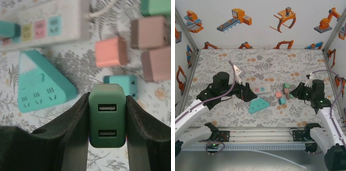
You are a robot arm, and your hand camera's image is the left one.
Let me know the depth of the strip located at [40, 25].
355 mm

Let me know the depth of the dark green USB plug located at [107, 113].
123 mm

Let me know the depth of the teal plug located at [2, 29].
371 mm

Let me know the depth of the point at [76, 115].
99 mm

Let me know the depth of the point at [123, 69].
277 mm

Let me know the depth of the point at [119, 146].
127 mm

